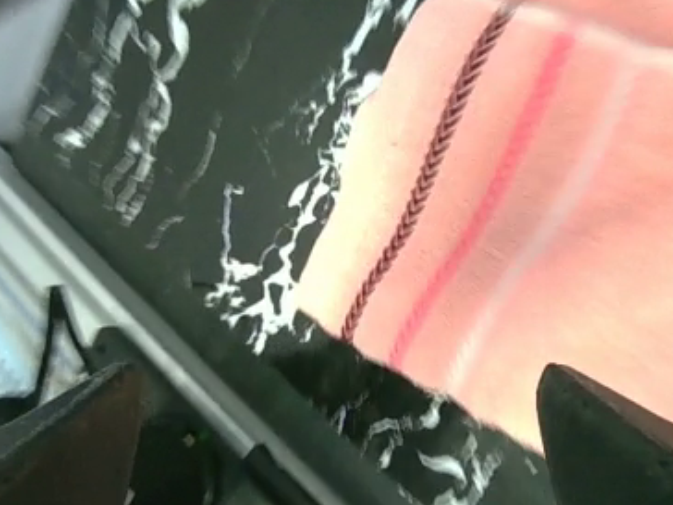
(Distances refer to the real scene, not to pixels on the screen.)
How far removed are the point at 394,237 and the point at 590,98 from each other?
9.8cm

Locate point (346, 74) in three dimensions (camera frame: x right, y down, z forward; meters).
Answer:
(0.005, -0.087, 0.360)

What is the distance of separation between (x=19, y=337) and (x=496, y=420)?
0.35m

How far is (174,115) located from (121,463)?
0.32 meters

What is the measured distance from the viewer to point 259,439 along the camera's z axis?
387 millimetres

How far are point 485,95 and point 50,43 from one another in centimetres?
32.6

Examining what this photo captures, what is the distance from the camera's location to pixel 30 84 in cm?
49.8

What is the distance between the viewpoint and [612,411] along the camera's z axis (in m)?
0.11

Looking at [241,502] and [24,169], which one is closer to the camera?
[241,502]

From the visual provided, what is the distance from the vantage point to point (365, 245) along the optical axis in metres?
0.33

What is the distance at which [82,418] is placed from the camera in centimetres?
11.6

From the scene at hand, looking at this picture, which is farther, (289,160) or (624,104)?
(289,160)

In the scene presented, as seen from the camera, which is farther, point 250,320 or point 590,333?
point 250,320

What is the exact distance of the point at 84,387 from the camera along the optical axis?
0.13 meters

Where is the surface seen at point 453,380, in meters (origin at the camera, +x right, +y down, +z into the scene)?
(0.049, 0.054, 0.301)

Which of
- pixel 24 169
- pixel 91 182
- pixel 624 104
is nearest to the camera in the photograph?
pixel 624 104

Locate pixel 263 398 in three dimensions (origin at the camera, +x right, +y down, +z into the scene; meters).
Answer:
(-0.039, 0.079, 0.387)

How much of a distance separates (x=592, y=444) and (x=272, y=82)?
0.996 ft

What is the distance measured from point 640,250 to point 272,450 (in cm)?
21.6

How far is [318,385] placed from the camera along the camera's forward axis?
364 millimetres

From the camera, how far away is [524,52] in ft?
0.92

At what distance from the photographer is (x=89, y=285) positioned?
458 millimetres

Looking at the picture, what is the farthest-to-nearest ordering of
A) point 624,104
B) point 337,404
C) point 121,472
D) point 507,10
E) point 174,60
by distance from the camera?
1. point 174,60
2. point 337,404
3. point 507,10
4. point 624,104
5. point 121,472
